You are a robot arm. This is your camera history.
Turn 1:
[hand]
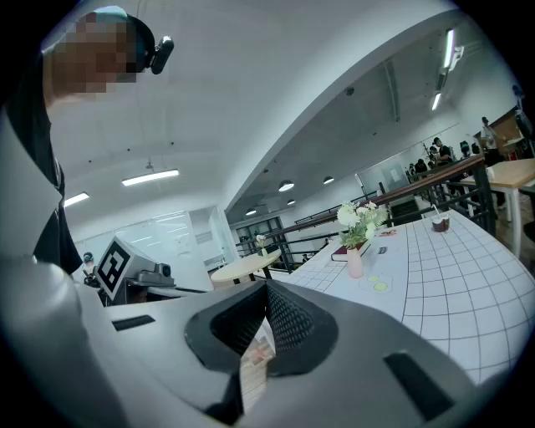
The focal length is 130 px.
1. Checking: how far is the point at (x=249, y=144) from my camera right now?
213 cm
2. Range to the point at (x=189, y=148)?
258 cm
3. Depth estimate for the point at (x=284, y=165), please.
426 cm
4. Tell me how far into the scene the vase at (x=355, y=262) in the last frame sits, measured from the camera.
43 cm
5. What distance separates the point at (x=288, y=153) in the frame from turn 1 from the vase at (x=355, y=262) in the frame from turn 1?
393 cm
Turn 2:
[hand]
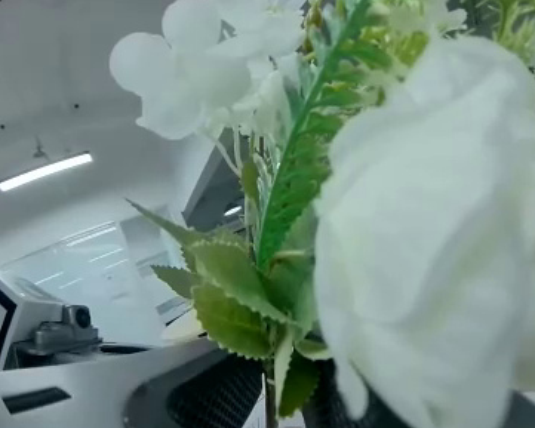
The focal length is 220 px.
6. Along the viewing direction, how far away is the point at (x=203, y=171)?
268 cm
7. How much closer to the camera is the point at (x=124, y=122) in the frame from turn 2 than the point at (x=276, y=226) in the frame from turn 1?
295 cm
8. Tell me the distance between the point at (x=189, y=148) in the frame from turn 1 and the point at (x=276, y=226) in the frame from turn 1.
452 cm
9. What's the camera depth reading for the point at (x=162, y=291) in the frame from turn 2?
340 cm
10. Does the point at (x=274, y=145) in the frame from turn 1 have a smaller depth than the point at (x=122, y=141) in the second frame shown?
Yes
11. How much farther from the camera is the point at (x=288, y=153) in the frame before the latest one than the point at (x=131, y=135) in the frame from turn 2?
62 cm
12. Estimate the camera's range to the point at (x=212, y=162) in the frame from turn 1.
324 cm
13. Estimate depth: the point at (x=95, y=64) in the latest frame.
192 cm
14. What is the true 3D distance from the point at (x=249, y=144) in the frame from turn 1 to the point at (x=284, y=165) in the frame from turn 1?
237 cm
